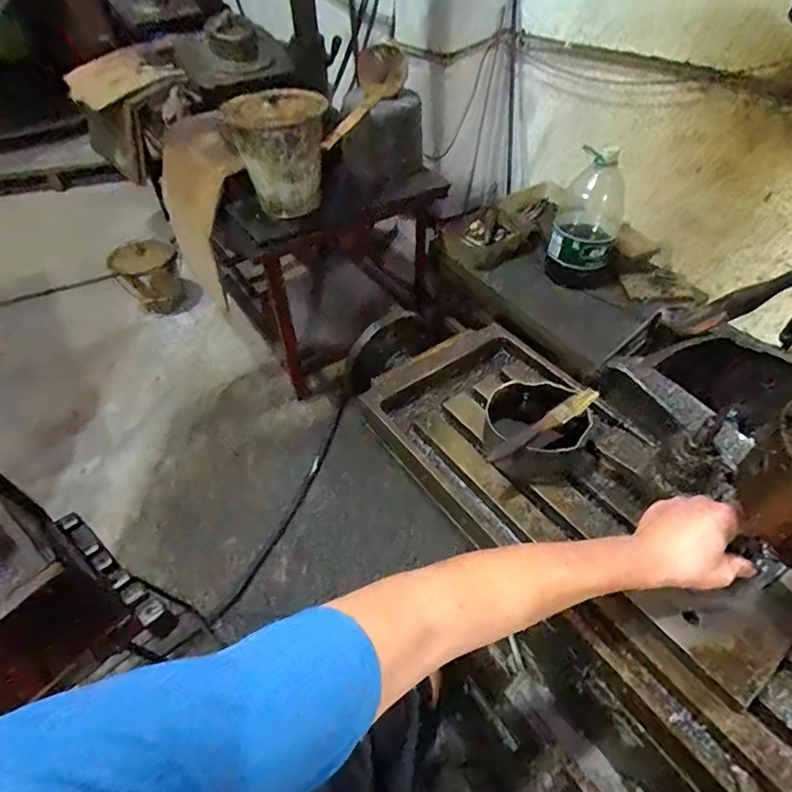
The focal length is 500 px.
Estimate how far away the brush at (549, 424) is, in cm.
53.2
